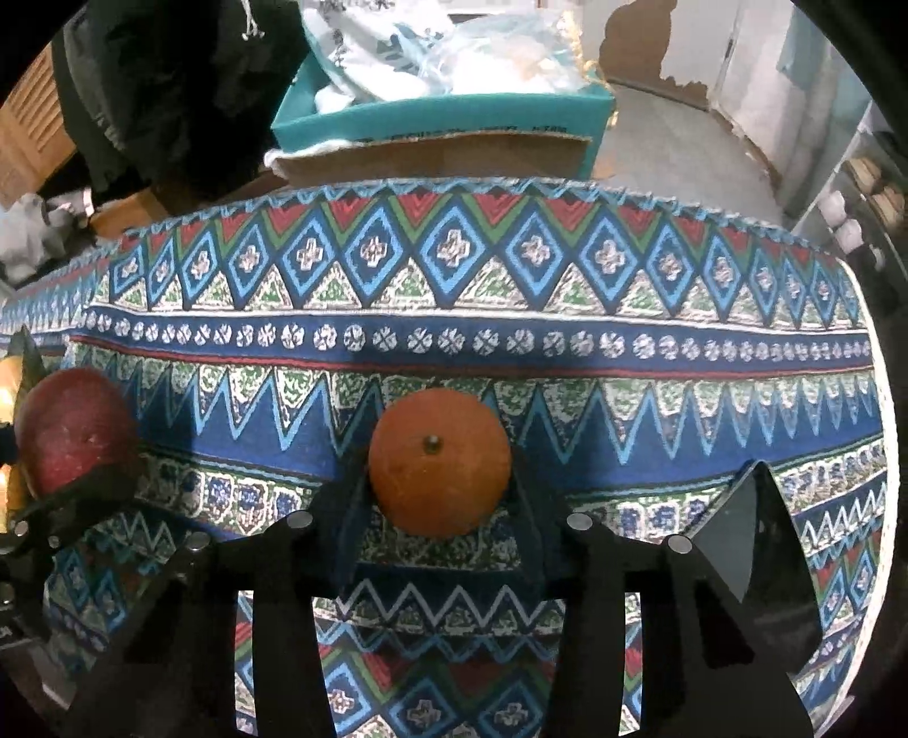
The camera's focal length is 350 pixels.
Operator: To pick up the small orange fruit at (440, 452), how wide is it across (inches)? Answer in JSON.
Robot: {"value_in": 1.6}
Operator: Straight-line distance, the teal bin at (581, 113) to the small orange fruit at (440, 452) (inches)? Answer in JSON.
Robot: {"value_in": 13.8}
Operator: What's the z-distance of the teal bin at (581, 113) from the camera (inches)? Answer in JSON.
Robot: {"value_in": 10.2}
Operator: Guess how far the small orange fruit at (440, 452) is from the lens. [inches] Answer in JSON.
Robot: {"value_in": 3.6}
